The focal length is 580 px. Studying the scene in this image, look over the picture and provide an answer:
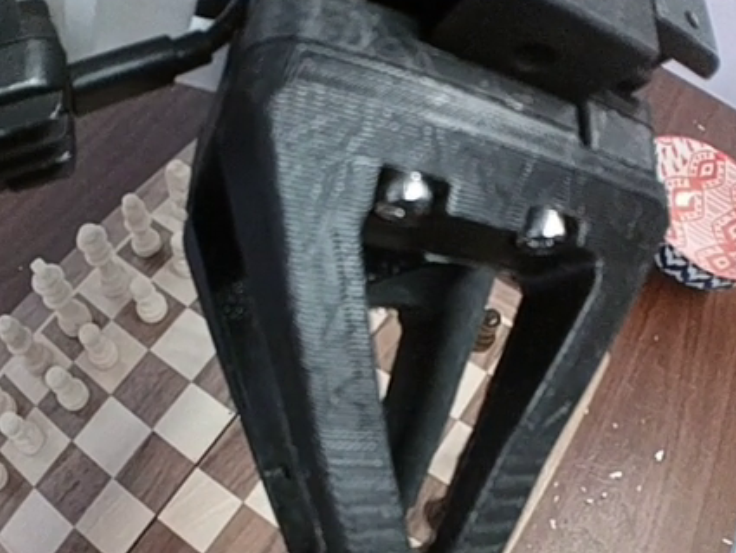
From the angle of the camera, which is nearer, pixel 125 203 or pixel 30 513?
pixel 30 513

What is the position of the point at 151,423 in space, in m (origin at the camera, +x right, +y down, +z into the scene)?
(-0.105, 0.069, 0.261)

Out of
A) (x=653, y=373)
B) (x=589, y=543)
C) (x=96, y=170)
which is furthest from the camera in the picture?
(x=96, y=170)

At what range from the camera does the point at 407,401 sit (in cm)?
11.4

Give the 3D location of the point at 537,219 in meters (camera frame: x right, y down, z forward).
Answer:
(0.022, -0.007, 0.072)

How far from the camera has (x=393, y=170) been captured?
0.065 meters

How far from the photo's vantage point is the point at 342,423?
0.218 ft

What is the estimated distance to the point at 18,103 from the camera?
70 millimetres

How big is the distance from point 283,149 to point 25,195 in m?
0.385

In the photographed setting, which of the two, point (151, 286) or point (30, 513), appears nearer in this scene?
point (30, 513)

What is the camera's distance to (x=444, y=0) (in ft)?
0.209

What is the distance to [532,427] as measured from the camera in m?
0.078

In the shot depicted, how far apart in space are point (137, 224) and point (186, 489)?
0.451ft

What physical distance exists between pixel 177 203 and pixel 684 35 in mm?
290

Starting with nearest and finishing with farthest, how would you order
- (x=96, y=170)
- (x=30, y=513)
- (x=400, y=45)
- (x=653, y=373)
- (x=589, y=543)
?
1. (x=400, y=45)
2. (x=30, y=513)
3. (x=589, y=543)
4. (x=653, y=373)
5. (x=96, y=170)

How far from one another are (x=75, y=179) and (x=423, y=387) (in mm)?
347

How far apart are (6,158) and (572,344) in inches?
3.59

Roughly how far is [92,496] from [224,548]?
0.068 meters

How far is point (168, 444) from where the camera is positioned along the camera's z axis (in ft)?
0.842

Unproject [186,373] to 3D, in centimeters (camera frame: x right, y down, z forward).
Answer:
(-9.0, 4.7, 27.7)

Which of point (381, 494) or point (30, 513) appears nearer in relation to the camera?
point (381, 494)

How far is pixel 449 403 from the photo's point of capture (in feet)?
0.385

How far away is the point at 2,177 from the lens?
85 millimetres
